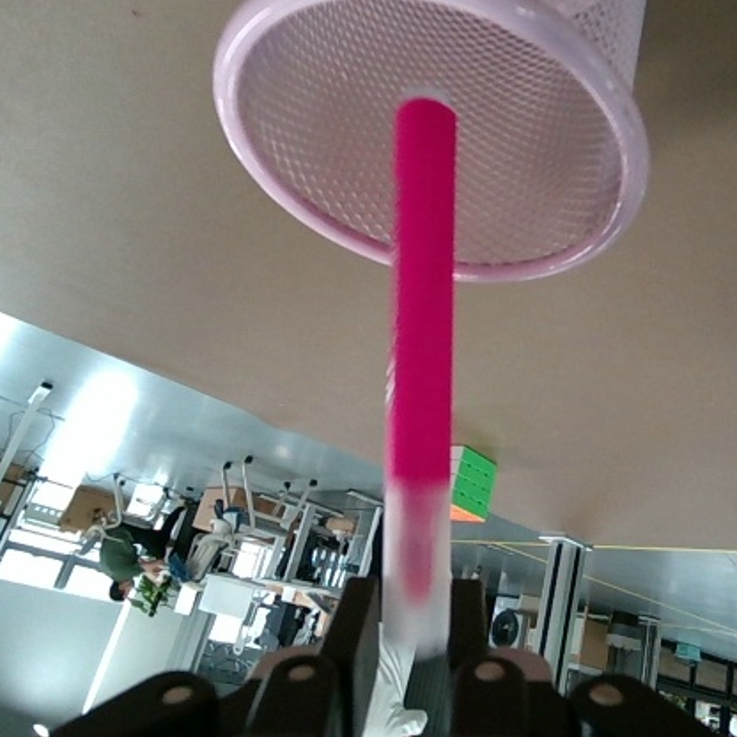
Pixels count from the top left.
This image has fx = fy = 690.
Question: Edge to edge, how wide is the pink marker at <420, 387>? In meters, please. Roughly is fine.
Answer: 0.01 meters

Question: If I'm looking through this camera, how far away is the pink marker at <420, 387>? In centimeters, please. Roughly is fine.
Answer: 12 centimeters

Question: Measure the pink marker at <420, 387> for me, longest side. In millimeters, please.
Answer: 104 millimeters

